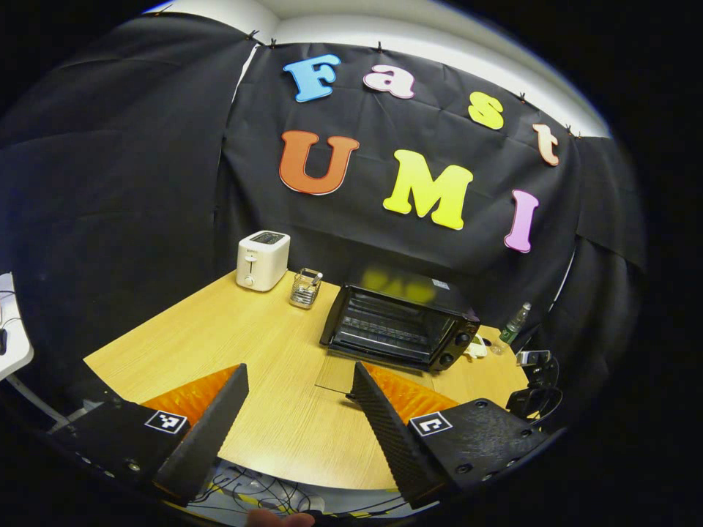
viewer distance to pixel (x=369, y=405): 112 mm
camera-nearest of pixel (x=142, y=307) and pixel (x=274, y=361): pixel (x=274, y=361)
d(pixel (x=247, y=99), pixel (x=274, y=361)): 1095 mm
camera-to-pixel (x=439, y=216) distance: 865 mm
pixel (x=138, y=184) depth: 488 mm
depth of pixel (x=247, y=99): 683 mm
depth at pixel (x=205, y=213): 793 mm
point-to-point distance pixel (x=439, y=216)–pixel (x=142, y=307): 1253 mm
